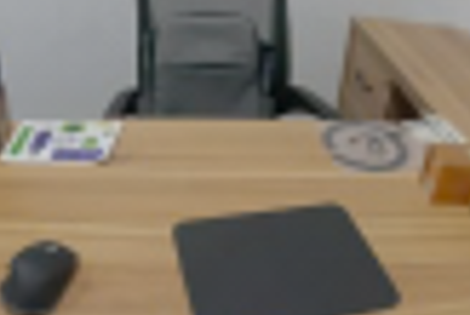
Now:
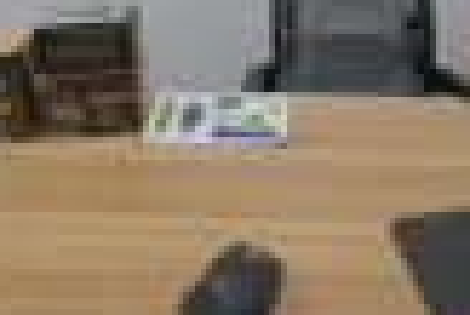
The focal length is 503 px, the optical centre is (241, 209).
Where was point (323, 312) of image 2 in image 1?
[104, 292]
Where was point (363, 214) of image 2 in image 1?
[160, 219]
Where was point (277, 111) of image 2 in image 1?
[109, 135]
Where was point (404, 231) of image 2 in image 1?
[183, 232]
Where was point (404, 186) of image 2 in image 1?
[198, 195]
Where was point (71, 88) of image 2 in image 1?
out of view
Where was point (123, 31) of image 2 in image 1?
out of view
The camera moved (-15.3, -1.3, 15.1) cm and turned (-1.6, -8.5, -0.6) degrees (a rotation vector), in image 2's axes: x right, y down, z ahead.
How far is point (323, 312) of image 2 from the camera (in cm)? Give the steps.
Match in image 1: (104, 292)
Lens distortion: too large to triangulate
Estimated depth ≈ 45.5 cm
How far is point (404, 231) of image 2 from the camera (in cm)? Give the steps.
Match in image 1: (183, 232)
Lens distortion: too large to triangulate
Estimated depth ≈ 53.3 cm
